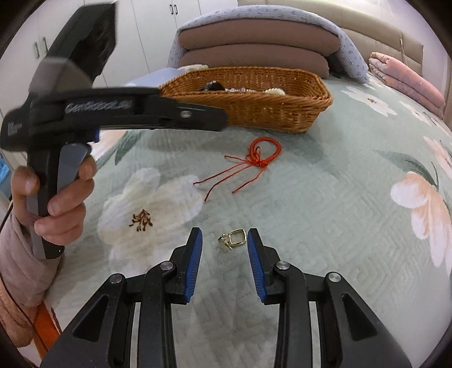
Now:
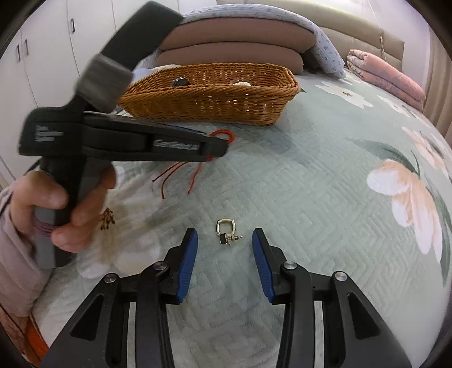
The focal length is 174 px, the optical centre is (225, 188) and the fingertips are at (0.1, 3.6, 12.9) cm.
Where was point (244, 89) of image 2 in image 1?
[282, 98]
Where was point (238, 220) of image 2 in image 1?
[275, 228]
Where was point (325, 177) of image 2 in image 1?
[353, 189]
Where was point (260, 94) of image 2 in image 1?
[296, 105]
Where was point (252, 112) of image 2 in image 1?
[287, 120]
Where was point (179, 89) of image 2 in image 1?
[215, 94]
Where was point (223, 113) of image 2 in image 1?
[258, 119]
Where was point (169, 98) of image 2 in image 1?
[206, 102]
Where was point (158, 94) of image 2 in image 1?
[194, 98]
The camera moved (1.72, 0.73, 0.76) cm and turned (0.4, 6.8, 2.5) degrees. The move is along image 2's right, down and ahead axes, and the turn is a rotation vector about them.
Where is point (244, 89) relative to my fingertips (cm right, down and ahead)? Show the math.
In image 1: (282, 98)
Lens distortion: too large to triangulate
Depth by eye ≈ 16.5 cm
Right of the camera ≈ 2.1 cm
Down from the camera ≈ -10.7 cm
Offset = (right, down, depth) − fingertips = (2.1, -10.7, 16.5) − (0.1, 3.6, 12.9) = (2.0, -14.3, 3.6) cm
Would the fingertips close on that exact spot? no
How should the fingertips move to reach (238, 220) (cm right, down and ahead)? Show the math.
In image 1: (275, 228)
Lens distortion: too large to triangulate
Depth by eye ≈ 13.5 cm
Right of the camera = (x − centre x) × depth ÷ focal length = (238 − 225) × 13.5 ÷ 174 = 1.0 cm
Down from the camera = (y − centre y) × depth ÷ focal length = (220 − 188) × 13.5 ÷ 174 = 2.5 cm
Offset = (right, down, depth) − fingertips = (1.0, 2.5, 13.5) − (0.1, 3.6, 12.9) = (0.9, -1.1, 0.6) cm
Would the fingertips close on that exact spot? maybe
